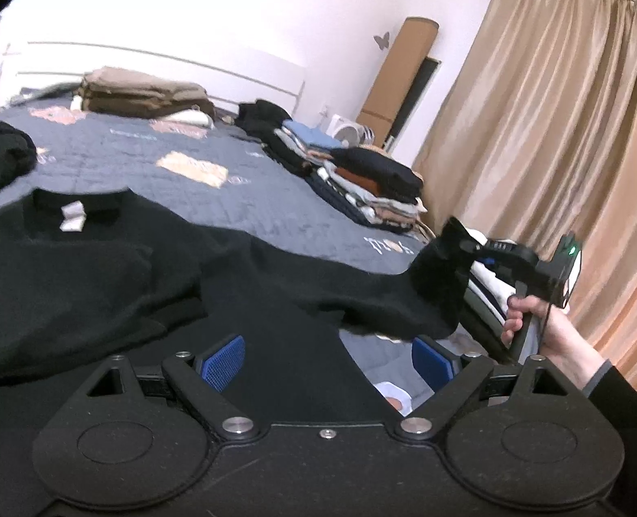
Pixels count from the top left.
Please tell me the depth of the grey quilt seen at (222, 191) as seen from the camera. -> ~26.9 inches
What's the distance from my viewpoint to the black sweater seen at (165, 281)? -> ~11.6 inches
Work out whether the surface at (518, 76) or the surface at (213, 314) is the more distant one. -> the surface at (518, 76)
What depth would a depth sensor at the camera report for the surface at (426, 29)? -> ~60.6 inches
